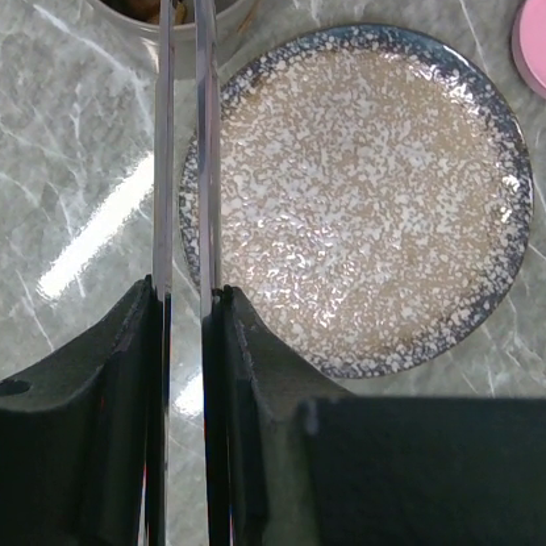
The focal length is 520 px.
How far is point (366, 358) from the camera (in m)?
0.416
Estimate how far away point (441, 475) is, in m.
0.031
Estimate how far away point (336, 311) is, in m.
0.417
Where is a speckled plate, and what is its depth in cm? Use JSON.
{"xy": [376, 187], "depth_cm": 40.3}
